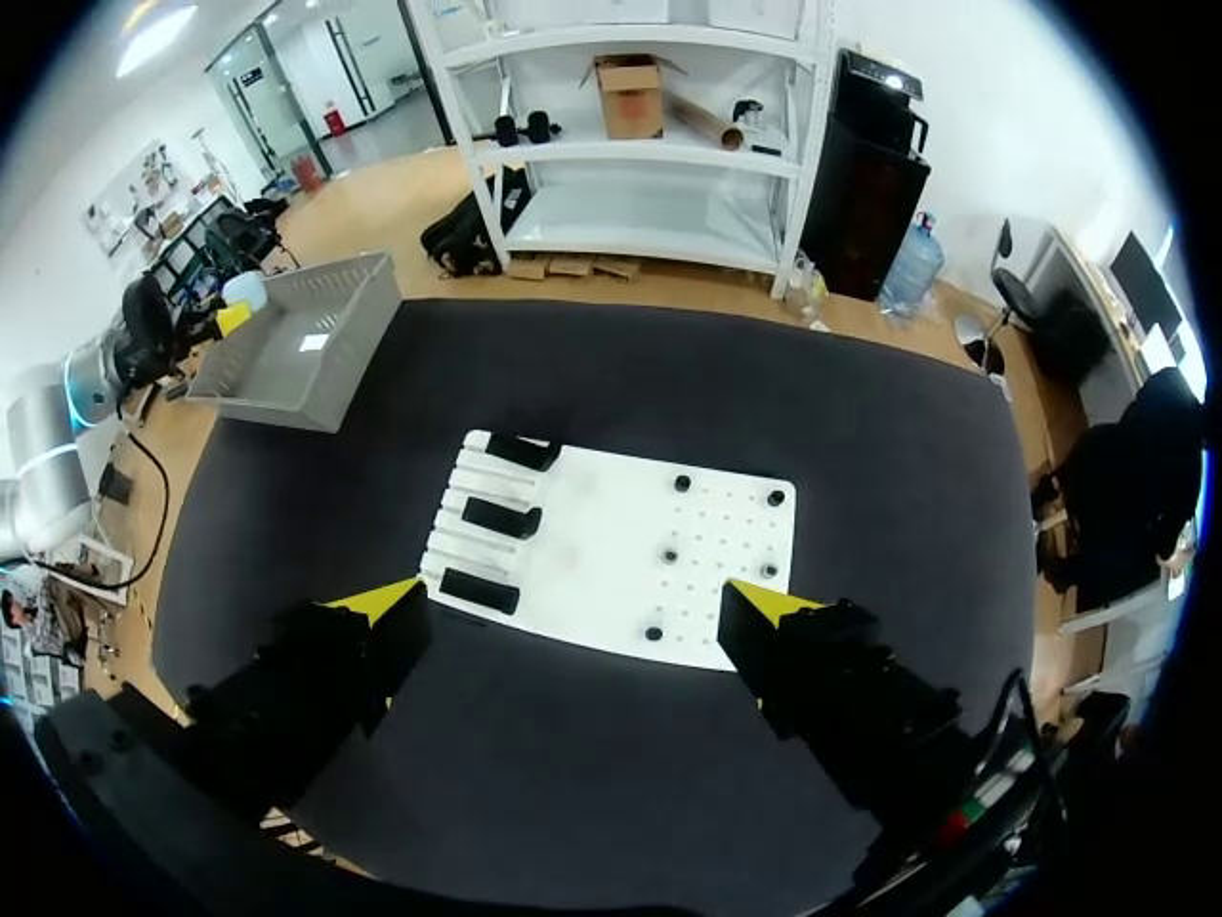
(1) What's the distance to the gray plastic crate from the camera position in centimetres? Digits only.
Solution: 47.0
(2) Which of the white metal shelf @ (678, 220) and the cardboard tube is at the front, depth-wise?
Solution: cardboard tube
